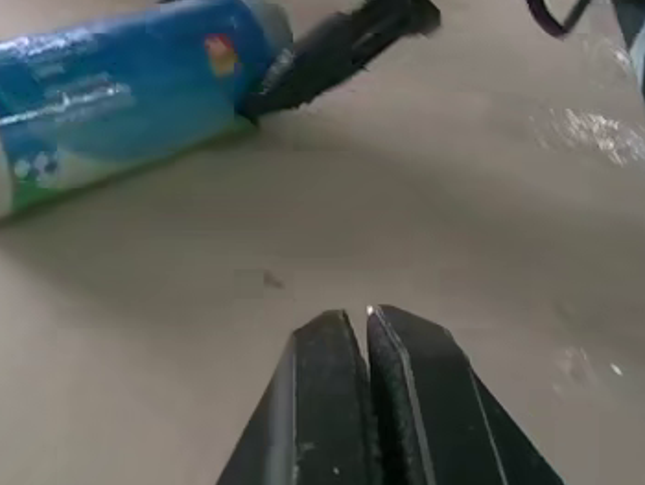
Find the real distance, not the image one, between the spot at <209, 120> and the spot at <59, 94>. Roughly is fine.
around 6 cm

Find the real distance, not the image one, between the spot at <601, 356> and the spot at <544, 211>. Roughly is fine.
around 8 cm

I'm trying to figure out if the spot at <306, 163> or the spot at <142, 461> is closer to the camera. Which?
the spot at <142, 461>

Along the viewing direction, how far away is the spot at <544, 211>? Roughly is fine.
around 32 cm

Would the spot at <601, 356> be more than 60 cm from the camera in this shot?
no

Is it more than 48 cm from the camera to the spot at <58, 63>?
no

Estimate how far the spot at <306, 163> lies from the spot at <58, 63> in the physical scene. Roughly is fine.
around 11 cm

